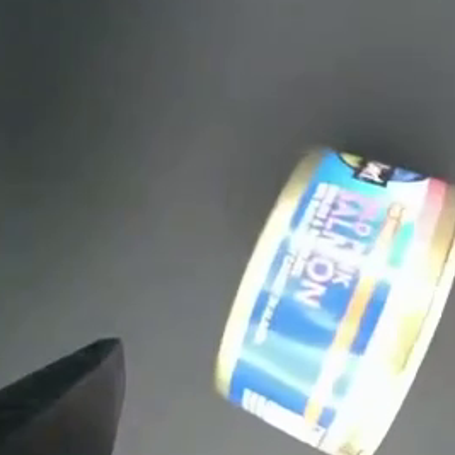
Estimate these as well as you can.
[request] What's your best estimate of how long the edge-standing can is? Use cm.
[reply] about 7.2cm
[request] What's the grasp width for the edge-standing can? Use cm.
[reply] about 4.5cm
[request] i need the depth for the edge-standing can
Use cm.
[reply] about 12.5cm
